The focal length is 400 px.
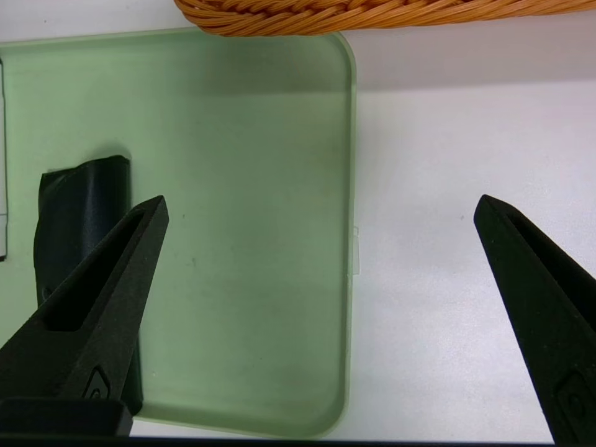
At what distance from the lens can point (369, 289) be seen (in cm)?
26.2

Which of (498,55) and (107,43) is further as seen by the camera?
(107,43)

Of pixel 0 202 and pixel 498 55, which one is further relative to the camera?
pixel 0 202

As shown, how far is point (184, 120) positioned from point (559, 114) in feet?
0.76

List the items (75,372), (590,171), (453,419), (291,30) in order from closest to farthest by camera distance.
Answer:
(75,372)
(291,30)
(590,171)
(453,419)

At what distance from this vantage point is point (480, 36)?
241mm

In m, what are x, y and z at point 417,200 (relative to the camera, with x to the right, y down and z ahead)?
(0.074, -0.014, 0.254)

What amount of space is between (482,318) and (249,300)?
14.9 cm

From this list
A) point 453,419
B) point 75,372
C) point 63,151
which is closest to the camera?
point 75,372

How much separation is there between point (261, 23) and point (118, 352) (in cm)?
14.9

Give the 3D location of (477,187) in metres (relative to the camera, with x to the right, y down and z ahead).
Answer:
(0.109, -0.022, 0.247)

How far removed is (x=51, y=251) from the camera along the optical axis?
0.26 metres

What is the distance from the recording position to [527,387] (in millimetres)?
250

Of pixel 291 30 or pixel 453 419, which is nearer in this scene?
pixel 291 30

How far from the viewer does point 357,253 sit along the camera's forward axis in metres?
0.26

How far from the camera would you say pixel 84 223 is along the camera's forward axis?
249 mm

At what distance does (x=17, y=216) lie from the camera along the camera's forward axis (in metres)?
0.30

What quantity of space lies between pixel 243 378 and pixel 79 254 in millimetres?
137

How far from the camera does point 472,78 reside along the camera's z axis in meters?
0.24

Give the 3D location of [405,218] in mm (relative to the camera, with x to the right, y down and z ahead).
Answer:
(68, -3, 255)

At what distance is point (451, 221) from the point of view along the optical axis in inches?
9.89

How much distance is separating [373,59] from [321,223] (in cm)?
10.8

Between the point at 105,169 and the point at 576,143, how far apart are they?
283mm
